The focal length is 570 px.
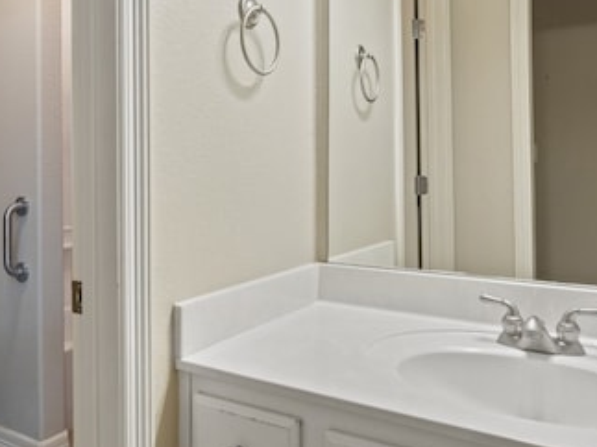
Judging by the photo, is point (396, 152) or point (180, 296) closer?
point (180, 296)

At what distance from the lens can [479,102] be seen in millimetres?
1391

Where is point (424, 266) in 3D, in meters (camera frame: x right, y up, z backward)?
(0.30, -0.10, -1.43)

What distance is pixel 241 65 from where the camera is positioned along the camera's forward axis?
3.96 feet

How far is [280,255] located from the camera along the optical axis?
1.37 m

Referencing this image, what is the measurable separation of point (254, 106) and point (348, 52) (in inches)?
15.8

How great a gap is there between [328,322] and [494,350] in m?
0.35

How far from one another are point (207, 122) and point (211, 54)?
140 millimetres

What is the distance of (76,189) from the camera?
100 centimetres

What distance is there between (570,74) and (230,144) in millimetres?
795

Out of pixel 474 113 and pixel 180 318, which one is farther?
pixel 474 113

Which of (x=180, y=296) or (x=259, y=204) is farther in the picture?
(x=259, y=204)

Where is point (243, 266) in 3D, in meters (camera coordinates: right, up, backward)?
(-0.12, -0.09, -1.23)

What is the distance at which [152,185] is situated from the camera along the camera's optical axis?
0.99 meters

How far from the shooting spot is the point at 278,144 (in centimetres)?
135

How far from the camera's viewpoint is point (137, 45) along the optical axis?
3.11 ft

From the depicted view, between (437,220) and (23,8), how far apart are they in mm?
1809

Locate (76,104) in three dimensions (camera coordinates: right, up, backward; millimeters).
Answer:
(-398, 214, -993)

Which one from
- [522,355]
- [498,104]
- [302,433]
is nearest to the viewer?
[302,433]

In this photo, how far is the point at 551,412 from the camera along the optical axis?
3.60ft

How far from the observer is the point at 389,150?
1.50 meters

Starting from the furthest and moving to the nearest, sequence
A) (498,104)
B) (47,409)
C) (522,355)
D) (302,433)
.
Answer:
(47,409), (498,104), (522,355), (302,433)

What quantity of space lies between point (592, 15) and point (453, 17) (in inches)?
11.8
